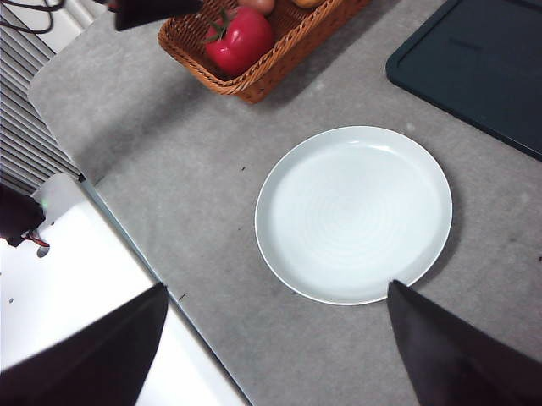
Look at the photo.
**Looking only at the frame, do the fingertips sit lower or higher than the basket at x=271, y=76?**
The fingertips are lower in the frame.

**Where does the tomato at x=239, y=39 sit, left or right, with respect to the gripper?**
Pretty sure it's left.

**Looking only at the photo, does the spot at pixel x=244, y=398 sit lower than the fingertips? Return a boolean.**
True.

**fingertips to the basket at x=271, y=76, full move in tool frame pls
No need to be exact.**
Move 0.01 m to the left, 0.05 m up and 0.38 m forward.

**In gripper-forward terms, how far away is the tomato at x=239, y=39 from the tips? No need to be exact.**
0.39 m.

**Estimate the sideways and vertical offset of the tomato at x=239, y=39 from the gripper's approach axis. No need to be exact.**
To center the tomato at x=239, y=39 on the tool axis, the gripper moves 0.05 m to the left and 0.09 m up.

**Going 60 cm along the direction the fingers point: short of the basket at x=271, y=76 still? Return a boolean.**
False

